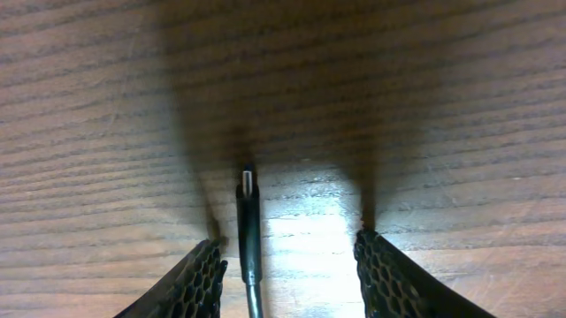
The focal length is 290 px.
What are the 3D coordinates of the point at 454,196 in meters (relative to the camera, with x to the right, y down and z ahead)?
(0.050, 0.011, 0.082)

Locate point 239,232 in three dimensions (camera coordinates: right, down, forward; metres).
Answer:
(-0.013, 0.024, 0.090)

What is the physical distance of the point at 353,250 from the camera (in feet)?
0.312

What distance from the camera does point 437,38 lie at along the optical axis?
2.45 inches

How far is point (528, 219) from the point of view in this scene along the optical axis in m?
0.084

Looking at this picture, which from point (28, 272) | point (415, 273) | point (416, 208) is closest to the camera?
point (415, 273)

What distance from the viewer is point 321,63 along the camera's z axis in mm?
66

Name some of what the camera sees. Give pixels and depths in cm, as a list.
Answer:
- counter [441, 106]: 6.9 cm

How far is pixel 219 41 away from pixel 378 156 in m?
0.050

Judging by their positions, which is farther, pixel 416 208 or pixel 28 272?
pixel 28 272

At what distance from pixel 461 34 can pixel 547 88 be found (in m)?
0.026

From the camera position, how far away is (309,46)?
0.212ft

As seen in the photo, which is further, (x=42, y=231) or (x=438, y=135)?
(x=42, y=231)

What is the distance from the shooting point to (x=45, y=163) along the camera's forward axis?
86 millimetres

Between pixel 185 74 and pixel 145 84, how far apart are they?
0.011 meters

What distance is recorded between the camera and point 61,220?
97 mm

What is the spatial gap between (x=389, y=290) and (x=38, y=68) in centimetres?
10.2

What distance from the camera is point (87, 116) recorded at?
7.7 centimetres
